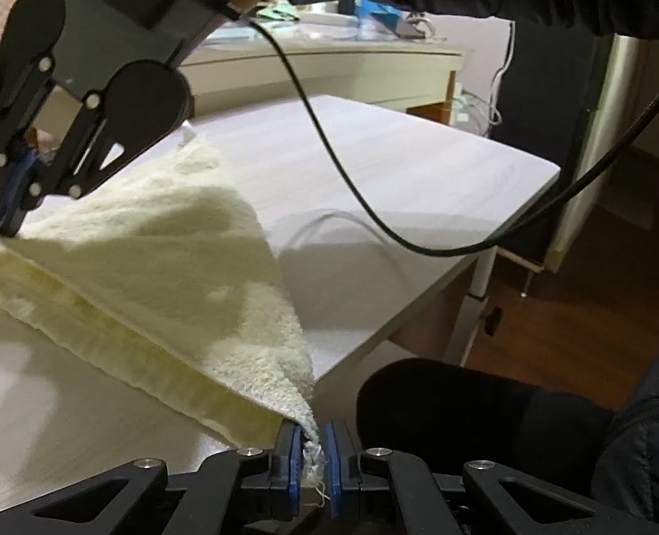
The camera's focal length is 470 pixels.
camera to point (612, 235) distance pls
Measure in inches. A rough figure will do.
It's 80 inches away.
Determine whether point (183, 277) is located at a distance greater than 4.7 inches from the camera.
yep
Is the gap between the camera and point (333, 49) smaller than 18 inches?
nope
